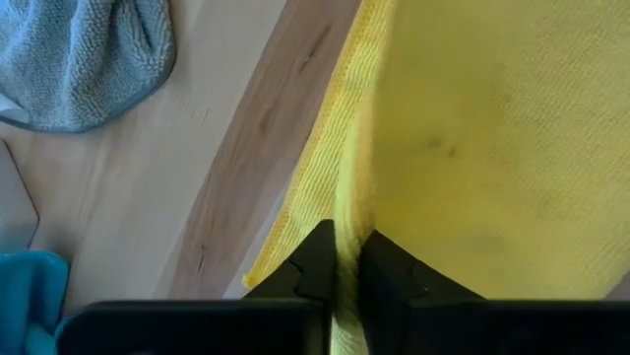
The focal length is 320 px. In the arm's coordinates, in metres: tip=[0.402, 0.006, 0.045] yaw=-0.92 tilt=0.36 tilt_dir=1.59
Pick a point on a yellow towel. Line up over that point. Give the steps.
Yellow towel: pixel (497, 106)
Going straight down, the gripper lands at: (366, 207)
Gap right in the picture: about 0.052 m
Gap up in the picture: about 0.046 m
Picture right, in the arm's axes = (cos(yaw), sin(yaw)) = (cos(-0.92), sin(-0.92)) = (0.606, -0.796)
Picture up, in the arm's axes = (-sin(yaw), cos(yaw)) = (0.796, 0.606)
Move = gap right * picture right + gap up * picture up = 0.052 * (0.606, -0.796) + 0.046 * (0.796, 0.606) = (0.068, -0.014) m
Target = tip + move = (0.402, 0.006) + (0.068, -0.014) = (0.470, -0.008) m
Distance to move = sqrt(0.068^2 + (-0.014)^2) = 0.069 m
Lined up already (within 0.02 m)? 0.069 >= 0.02, so no
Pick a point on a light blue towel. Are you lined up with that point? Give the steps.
Light blue towel: pixel (89, 48)
Going straight down, the gripper lands at: (366, 207)
Gap right in the picture: about -0.146 m
Gap up in the picture: about 0.081 m
Picture right, in the arm's axes = (cos(yaw), sin(yaw)) = (cos(-0.92), sin(-0.92)) = (0.606, -0.796)
Picture up, in the arm's axes = (-sin(yaw), cos(yaw)) = (0.796, 0.606)
Move = gap right * picture right + gap up * picture up = -0.146 * (0.606, -0.796) + 0.081 * (0.796, 0.606) = (-0.024, 0.165) m
Target = tip + move = (0.402, 0.006) + (-0.024, 0.165) = (0.378, 0.171) m
Distance to move = sqrt((-0.024)^2 + 0.165^2) = 0.167 m
Lined up (within 0.02 m)? 0.167 >= 0.02, so no
